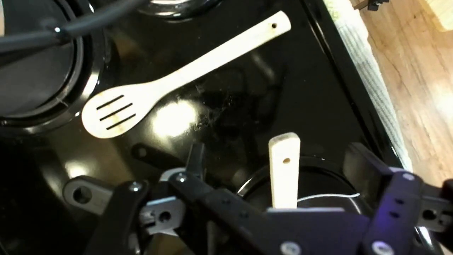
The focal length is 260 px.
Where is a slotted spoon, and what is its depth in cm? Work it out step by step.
Location: (157, 88)
Edges: (84, 125), (261, 45)
Size in pixels = √((261 − 84)² + (125 − 45)²) = 194 px
True size ≈ 25.7 cm
Distance from the camera = focal length × true size ÷ size in pixels = 260 × 25.7 ÷ 194 = 34.4 cm
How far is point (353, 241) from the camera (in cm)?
8.1
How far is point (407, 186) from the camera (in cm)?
10.8
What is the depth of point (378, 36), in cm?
127.9
